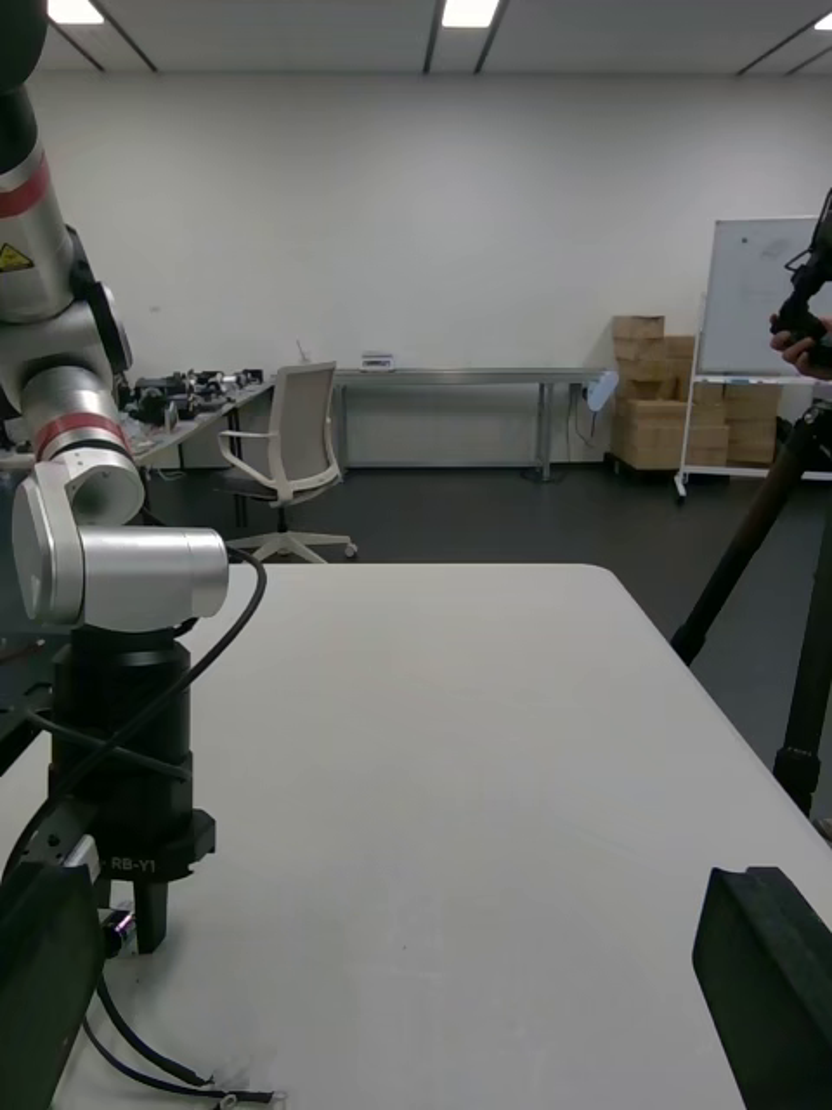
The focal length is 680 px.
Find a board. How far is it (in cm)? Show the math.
Position in the image: (746, 267)
Edge pixels: (746, 371), (766, 221)
Apparent span = sqrt((766 - 746)^2 + (371 - 221)^2) = 151 px
Physical span ≈ 83.0 cm
Distance = focal length * physical span / apparent span = 680 * 83.0 / 151 = 373.8 cm
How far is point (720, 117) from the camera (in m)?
4.656
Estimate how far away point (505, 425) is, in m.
5.230
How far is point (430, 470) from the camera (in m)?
5.458
